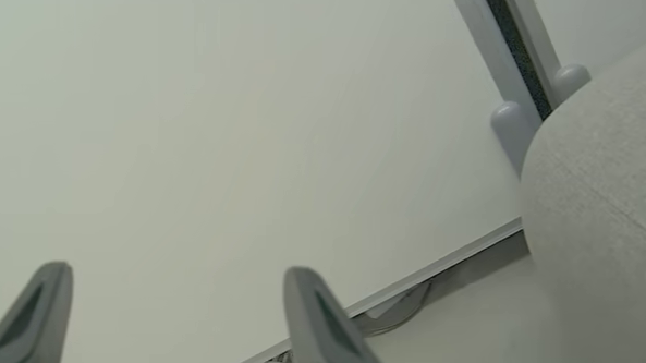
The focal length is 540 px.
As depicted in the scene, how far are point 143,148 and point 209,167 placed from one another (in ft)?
0.309

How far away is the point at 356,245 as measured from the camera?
32.15 inches

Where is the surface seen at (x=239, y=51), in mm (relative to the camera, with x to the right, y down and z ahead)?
(-106, -161, 685)

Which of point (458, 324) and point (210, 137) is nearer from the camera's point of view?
point (210, 137)

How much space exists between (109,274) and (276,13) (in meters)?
0.437

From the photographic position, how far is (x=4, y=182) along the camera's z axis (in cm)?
68.5

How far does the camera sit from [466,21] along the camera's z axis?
72.8cm

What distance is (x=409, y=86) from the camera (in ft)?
2.436

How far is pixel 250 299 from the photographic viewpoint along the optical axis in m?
0.821

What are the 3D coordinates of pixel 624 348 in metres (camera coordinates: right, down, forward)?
(0.186, 0.106, 0.376)

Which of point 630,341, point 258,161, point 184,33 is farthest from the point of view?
point 258,161

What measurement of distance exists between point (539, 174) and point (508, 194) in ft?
1.164

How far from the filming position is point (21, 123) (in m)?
0.662

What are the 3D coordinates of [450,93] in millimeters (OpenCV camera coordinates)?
(153, -108, 757)

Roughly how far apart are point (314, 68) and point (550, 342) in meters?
0.454

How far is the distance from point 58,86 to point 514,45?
1.894 ft

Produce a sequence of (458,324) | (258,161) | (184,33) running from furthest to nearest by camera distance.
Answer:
(458,324)
(258,161)
(184,33)

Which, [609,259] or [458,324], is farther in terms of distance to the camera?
[458,324]

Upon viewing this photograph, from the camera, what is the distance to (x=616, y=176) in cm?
39.0

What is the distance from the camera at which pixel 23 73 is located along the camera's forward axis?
64.2 cm

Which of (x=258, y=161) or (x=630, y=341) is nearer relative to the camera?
(x=630, y=341)

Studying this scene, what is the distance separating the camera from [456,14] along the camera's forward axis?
28.45 inches

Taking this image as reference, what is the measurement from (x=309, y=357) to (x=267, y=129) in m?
0.655
